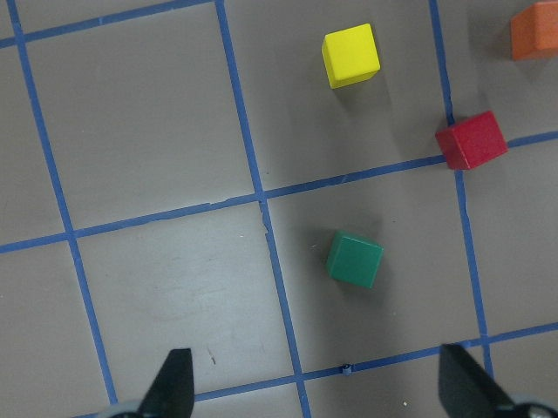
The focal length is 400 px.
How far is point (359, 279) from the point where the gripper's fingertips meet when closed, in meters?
0.311

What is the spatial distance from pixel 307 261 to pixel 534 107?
0.332 meters

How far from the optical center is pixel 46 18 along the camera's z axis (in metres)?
0.473

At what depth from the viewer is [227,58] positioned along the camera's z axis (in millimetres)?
478

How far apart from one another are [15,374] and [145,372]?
169mm

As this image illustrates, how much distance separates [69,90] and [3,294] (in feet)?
0.888

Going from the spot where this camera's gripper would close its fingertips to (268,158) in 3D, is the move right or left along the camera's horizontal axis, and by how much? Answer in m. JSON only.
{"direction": "left", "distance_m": 0.030}

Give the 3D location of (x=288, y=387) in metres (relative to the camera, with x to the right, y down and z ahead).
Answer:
(0.007, 0.232, 0.521)

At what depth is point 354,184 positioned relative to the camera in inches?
19.45

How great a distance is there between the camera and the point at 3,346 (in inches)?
20.25

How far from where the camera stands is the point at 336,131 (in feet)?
1.598

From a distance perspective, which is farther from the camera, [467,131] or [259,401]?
[259,401]

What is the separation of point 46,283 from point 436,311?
0.493 m

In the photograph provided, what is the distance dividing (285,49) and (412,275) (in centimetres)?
31.8

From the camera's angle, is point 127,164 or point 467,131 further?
point 127,164

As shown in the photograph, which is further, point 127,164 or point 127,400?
point 127,400

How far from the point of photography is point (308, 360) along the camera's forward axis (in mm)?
517

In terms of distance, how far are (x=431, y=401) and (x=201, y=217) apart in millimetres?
380

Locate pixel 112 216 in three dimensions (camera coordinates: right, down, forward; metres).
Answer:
(-0.210, 0.010, 0.497)

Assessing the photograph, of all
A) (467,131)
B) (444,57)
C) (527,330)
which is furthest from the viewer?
(527,330)

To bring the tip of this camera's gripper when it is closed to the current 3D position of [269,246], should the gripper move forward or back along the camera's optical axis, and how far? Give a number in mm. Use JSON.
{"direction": "forward", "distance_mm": 341}

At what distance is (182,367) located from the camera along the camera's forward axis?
133 millimetres

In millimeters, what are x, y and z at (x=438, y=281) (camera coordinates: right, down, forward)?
(196, 92, 507)

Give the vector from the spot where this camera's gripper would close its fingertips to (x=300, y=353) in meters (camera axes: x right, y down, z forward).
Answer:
(0.011, 0.127, 0.356)

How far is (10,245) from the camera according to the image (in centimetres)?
50.0

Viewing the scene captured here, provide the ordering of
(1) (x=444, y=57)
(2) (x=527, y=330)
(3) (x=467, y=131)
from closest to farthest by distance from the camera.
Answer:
(3) (x=467, y=131), (1) (x=444, y=57), (2) (x=527, y=330)

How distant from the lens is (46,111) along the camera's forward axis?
484 mm
